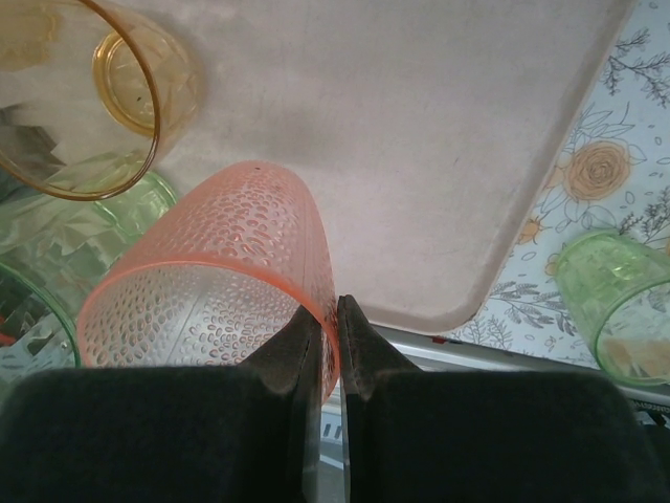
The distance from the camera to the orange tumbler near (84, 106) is 0.250 m.
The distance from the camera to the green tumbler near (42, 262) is 0.154 m.
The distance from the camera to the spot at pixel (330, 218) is 0.278 m.
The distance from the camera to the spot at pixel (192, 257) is 0.101 m.
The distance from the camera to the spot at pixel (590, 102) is 0.240 m.
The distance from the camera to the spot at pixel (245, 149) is 0.259 m.
